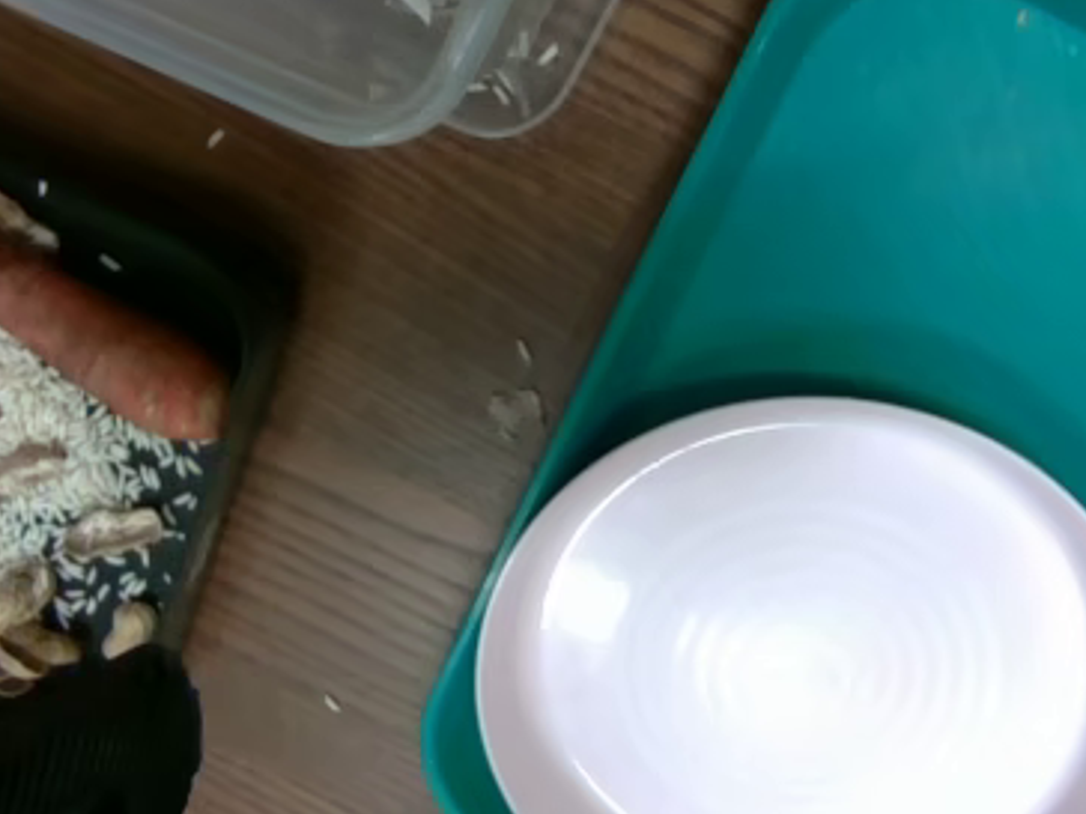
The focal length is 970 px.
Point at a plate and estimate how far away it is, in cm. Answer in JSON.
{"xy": [815, 636], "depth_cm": 28.4}
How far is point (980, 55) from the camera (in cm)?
24.0
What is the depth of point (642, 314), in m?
0.26
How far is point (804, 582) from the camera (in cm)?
28.0
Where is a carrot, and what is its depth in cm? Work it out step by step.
Pixel: (111, 350)
Edge pixels: (5, 328), (47, 256)
Span in pixels = √((47 - 5)² + (328 - 256)²) = 83 px
Actual span ≈ 2.2 cm
Distance = focal length · actual span / span in pixels = 970 · 2.2 / 83 = 25.7 cm
